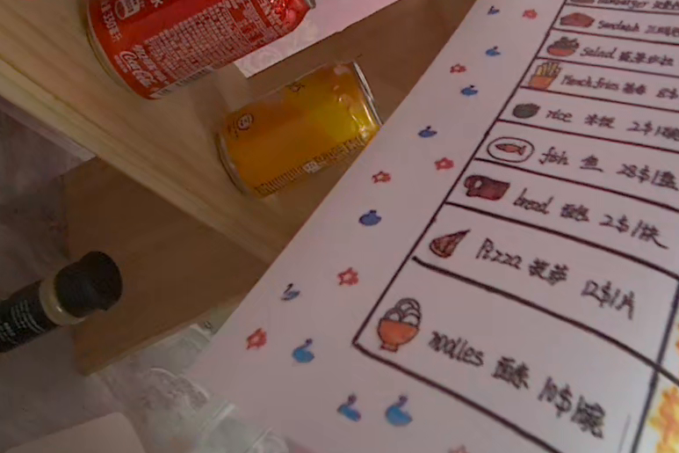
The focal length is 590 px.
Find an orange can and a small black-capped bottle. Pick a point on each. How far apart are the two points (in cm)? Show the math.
Orange can: pixel (293, 131), depth: about 42.1 cm
Small black-capped bottle: pixel (76, 293), depth: about 41.8 cm
Offset in the image plane: about 18.6 cm
Depth offset = 42.1 - 41.8 = 0.3 cm
Straight-line distance = sqrt(offset in the image plane^2 + depth offset^2) = sqrt(18.6^2 + 0.3^2) = 18.6 cm
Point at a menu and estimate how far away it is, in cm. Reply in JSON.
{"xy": [516, 329], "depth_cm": 15.4}
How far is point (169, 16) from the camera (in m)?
0.31
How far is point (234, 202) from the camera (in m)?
0.42
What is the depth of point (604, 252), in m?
0.17
